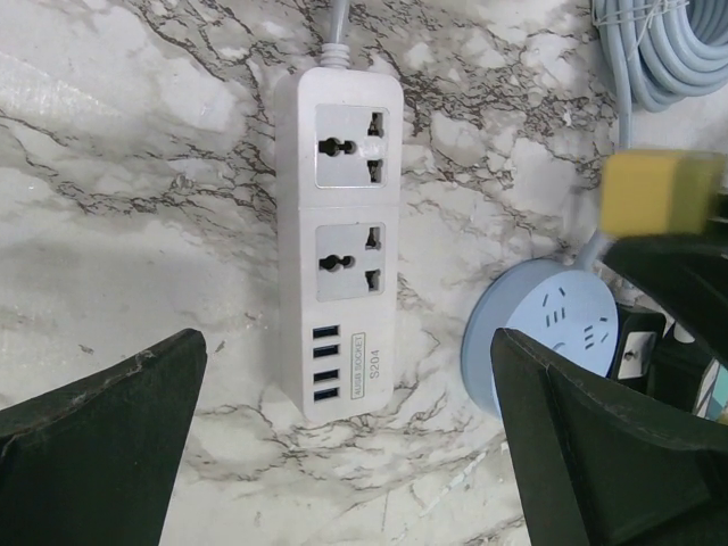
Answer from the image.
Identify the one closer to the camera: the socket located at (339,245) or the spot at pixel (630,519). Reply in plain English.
The spot at pixel (630,519), it seems.
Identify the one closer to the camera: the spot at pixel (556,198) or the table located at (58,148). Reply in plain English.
The table located at (58,148), it seems.
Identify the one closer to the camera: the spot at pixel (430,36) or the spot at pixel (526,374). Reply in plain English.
The spot at pixel (526,374), it seems.
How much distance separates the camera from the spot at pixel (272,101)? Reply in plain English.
I'd say 0.220 m.
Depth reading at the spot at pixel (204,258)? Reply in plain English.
Estimated at 0.222 m.
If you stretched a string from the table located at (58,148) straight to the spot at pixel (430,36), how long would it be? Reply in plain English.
0.175 m or so.
